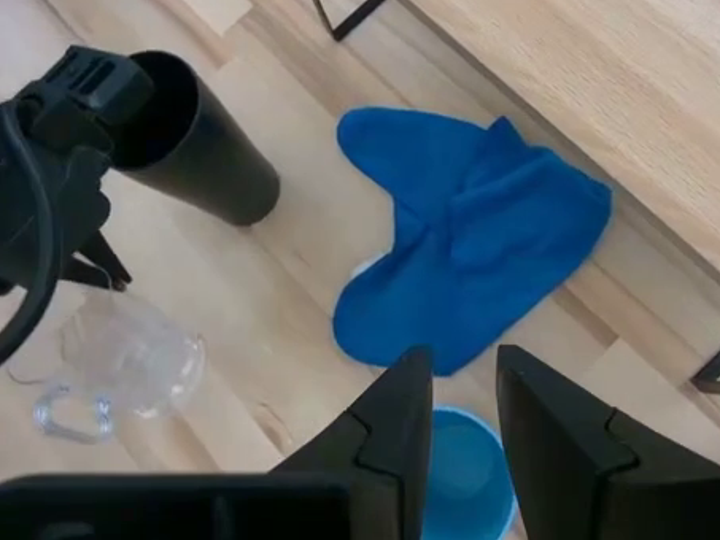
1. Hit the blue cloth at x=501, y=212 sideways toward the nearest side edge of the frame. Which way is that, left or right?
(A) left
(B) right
B
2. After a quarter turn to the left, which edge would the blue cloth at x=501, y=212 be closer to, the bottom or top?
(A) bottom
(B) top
B
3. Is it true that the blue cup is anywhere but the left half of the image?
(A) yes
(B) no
A
